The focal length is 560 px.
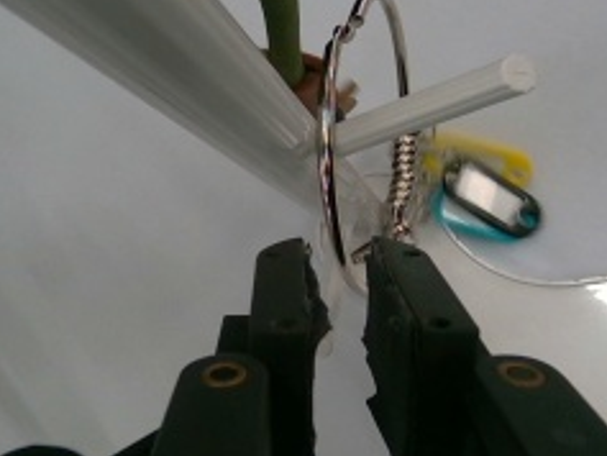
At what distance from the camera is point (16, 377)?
325mm

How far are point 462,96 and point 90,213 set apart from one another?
27.1 cm

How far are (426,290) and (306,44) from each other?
0.772 feet

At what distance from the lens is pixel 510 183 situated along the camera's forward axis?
24.7 centimetres

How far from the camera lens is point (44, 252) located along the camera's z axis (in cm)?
33.2

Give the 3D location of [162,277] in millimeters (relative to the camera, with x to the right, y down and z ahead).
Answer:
(-77, 28, 302)

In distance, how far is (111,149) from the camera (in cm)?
32.7

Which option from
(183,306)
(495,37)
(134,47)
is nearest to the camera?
(134,47)

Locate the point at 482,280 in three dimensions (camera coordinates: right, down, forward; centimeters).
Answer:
(7.8, 2.3, 24.3)

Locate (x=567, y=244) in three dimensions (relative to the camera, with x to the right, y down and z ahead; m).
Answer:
(0.112, 0.007, 0.240)

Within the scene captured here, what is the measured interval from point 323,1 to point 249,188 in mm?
105

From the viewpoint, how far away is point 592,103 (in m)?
0.246

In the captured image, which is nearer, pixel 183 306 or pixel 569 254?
pixel 569 254

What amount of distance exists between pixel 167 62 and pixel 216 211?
0.736 ft

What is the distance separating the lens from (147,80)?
79mm

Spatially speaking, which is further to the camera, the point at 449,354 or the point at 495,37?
the point at 495,37

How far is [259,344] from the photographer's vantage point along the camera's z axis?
76 mm

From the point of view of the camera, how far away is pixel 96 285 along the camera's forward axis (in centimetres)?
31.6

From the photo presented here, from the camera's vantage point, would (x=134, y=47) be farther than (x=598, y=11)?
No

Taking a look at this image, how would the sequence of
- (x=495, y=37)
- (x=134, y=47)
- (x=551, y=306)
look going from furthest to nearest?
(x=495, y=37)
(x=551, y=306)
(x=134, y=47)

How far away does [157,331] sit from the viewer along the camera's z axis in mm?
299

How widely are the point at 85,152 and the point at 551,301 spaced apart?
26.6 cm

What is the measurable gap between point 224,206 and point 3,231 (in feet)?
0.506
